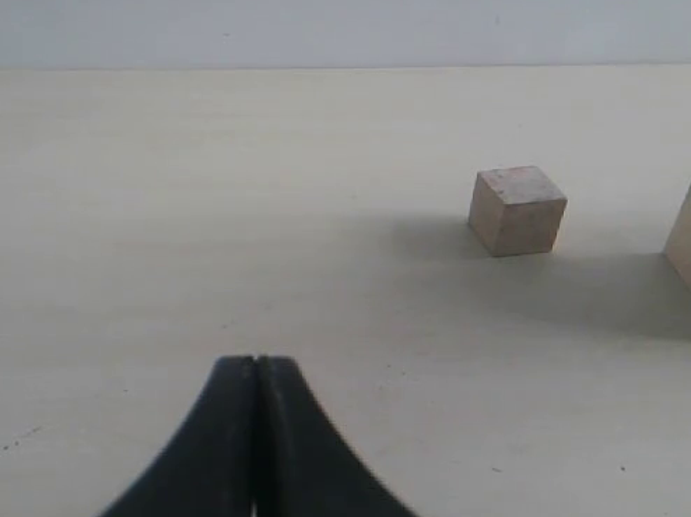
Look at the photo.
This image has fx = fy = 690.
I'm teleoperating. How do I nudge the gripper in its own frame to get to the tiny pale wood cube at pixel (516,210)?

The gripper should go 6.0 inches to the right, 2.5 inches down and 11.2 inches forward.

